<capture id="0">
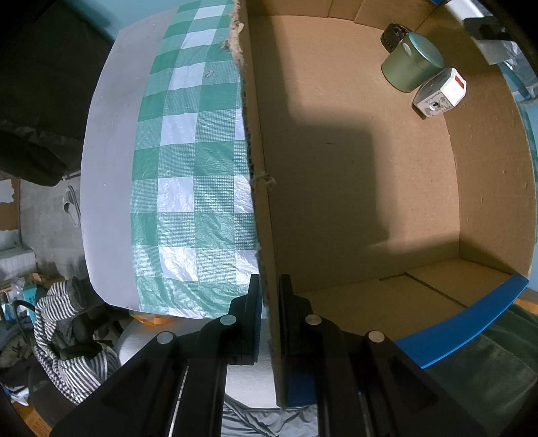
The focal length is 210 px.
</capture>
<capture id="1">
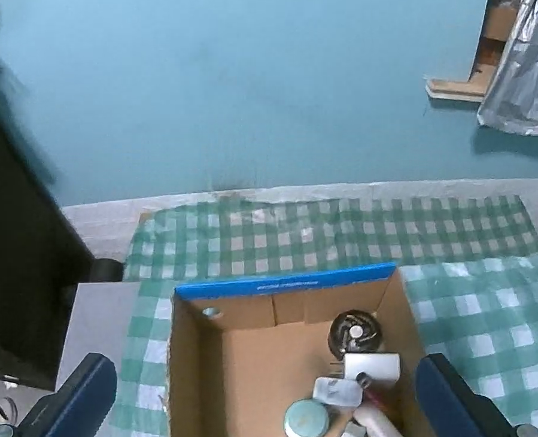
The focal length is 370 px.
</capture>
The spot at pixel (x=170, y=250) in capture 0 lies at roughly 0.167 m from the camera.
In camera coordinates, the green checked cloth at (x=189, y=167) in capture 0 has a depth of 0.160 m.
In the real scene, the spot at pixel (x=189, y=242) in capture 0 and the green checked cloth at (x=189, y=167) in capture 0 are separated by 0.063 m, point to point.
